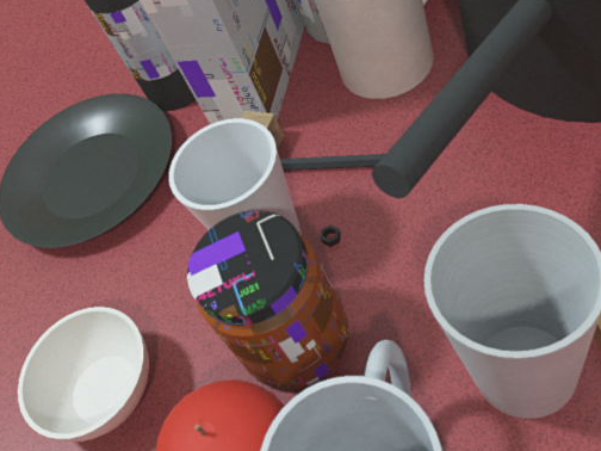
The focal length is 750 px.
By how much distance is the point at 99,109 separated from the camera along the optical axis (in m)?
0.669

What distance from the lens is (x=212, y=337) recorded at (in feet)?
1.701

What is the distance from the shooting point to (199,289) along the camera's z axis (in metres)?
0.416

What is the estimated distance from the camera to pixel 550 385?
38.0cm

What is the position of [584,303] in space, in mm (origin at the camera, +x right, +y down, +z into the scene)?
(143, 39, 386)

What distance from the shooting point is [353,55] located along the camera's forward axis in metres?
0.564

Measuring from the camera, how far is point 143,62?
2.006 feet

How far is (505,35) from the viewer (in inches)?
16.87

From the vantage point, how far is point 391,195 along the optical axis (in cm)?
38.5

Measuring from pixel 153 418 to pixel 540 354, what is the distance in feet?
0.881

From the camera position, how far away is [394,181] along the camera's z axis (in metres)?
0.377

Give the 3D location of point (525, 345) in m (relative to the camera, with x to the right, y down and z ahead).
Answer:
(0.132, 0.070, 0.450)

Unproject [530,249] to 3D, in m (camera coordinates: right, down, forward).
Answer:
(0.120, 0.013, 0.400)
